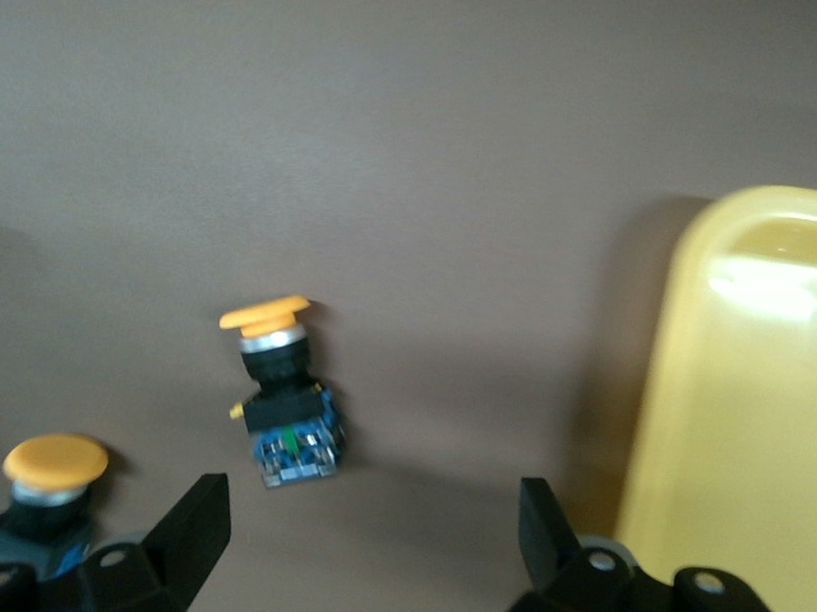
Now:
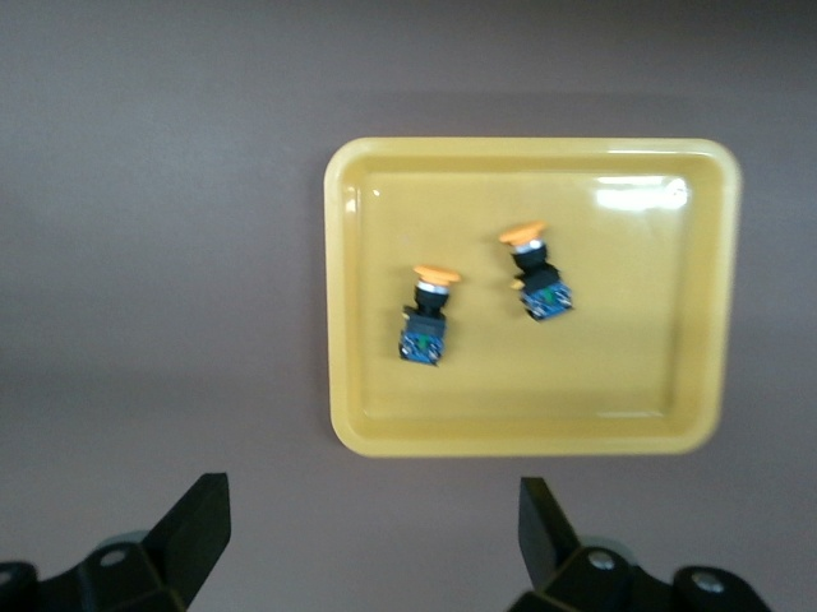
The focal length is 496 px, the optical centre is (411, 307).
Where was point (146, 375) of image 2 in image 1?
[232, 528]
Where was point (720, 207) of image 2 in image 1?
out of view
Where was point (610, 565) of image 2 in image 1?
on the gripper
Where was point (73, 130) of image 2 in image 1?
[203, 80]
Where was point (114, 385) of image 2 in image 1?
hidden
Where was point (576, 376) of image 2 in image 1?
out of view
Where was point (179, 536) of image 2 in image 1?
on the gripper
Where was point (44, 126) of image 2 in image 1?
[155, 66]
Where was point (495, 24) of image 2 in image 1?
out of view
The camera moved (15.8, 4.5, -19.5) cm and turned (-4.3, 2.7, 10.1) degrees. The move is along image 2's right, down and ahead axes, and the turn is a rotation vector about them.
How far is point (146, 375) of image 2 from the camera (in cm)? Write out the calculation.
In image 1: (232, 528)
Lens distortion: small
With the camera's turn undone = (232, 528) rotated by (4.3, -2.7, -10.1) degrees = (249, 517)
Shift in y = 517 - 375 = 142 px
Pixels from centre = 517 - 307 = 210 px
Depth = (focal length * move down - pixels from centre * move ahead) / shift = (496 * 4.5 - 210 * (-19.5)) / 142 = (2232 - (-4095)) / 142 = 6327 / 142 = 44.6 cm
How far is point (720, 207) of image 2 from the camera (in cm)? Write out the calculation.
In image 1: out of view, so can't triangulate
Depth ~ 40.0 cm
